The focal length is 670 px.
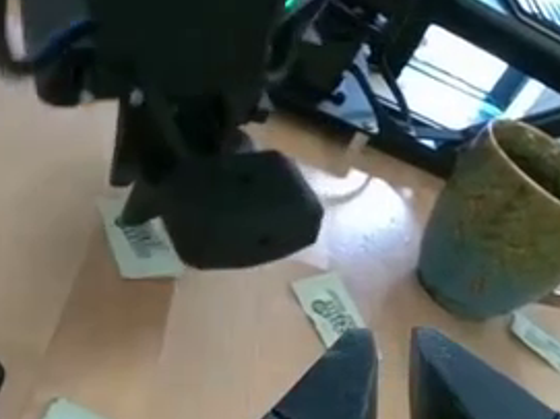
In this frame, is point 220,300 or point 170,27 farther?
point 220,300

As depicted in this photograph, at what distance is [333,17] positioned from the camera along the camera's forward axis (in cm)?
52.3

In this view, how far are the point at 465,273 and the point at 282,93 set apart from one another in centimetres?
22.0

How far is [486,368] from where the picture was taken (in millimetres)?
86

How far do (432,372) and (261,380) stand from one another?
252 mm

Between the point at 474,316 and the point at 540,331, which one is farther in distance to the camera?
the point at 540,331

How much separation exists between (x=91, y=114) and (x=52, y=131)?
1.47 inches

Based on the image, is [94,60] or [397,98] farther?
[397,98]

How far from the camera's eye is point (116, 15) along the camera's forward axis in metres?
0.205

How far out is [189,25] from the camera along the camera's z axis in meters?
0.200

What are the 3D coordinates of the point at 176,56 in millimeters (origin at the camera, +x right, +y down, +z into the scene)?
(-31, -46, 206)

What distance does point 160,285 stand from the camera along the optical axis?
347 mm

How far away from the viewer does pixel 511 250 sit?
1.279 ft

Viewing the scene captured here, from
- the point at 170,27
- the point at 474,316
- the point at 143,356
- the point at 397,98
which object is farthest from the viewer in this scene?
the point at 397,98

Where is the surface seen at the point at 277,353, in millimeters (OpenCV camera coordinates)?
(-1, 76, 346)

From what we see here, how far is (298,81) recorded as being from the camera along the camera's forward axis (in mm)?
552

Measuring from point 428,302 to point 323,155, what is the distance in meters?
0.153

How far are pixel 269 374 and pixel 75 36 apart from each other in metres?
0.182

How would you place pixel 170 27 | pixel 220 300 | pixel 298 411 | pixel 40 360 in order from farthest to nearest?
1. pixel 220 300
2. pixel 40 360
3. pixel 170 27
4. pixel 298 411

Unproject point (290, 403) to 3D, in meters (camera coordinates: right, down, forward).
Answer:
(0.001, 0.022, 0.076)

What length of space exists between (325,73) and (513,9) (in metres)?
0.510

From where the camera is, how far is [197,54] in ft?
0.668

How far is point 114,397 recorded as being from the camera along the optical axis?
28.5 centimetres
